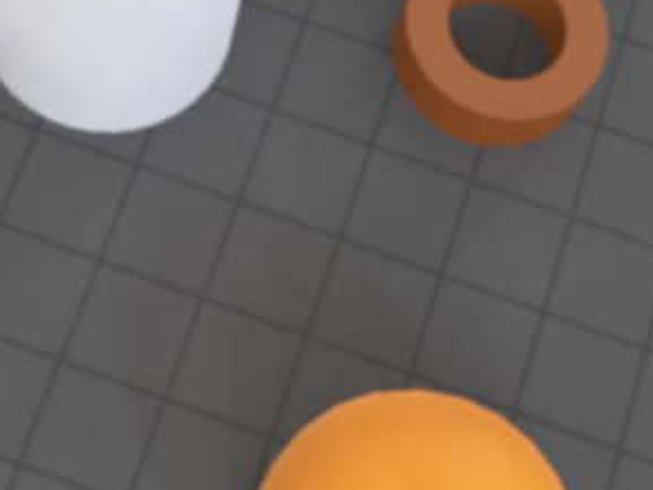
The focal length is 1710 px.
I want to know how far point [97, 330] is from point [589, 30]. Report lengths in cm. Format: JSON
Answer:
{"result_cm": 15.1}
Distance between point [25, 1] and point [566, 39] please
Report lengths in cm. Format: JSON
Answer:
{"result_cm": 14.8}
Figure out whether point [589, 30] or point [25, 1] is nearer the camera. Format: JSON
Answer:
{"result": "point [25, 1]"}
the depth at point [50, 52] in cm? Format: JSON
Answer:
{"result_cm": 40.5}
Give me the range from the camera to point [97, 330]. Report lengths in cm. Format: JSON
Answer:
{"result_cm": 42.8}
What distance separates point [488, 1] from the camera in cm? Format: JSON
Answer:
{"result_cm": 47.3}
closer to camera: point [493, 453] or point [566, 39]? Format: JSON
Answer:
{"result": "point [493, 453]"}
